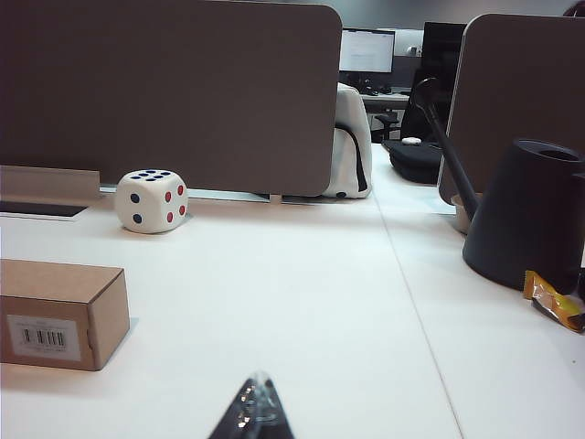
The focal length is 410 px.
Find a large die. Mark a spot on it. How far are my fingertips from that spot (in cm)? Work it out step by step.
Where the fingertips would meet: pixel (258, 380), depth ~ 9.6 cm
Large die: pixel (153, 200), depth ~ 61.1 cm
Forward = object depth - fingertip depth = 61.1 - 9.6 = 51.5 cm
Right of the fingertips ~ -20.3 cm
Down from the fingertips ~ -6.3 cm
Distance = sqrt(forward**2 + right**2 + down**2) = sqrt(51.5**2 + (-20.3)**2 + (-6.3)**2) = 55.7 cm
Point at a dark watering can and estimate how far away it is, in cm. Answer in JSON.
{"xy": [526, 215], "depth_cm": 51.6}
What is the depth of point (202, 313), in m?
0.45
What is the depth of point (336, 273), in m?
0.55
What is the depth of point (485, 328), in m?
0.45
